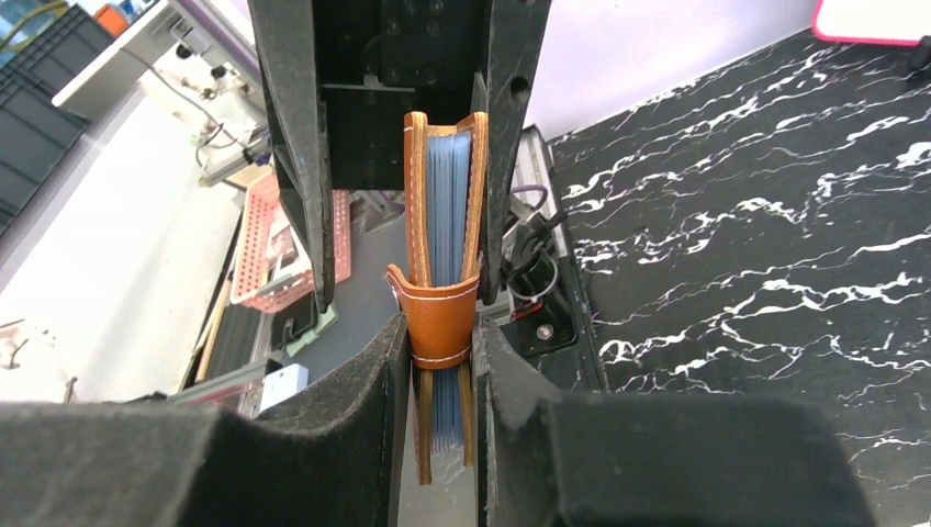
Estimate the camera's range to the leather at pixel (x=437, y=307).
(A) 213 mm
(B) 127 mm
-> B
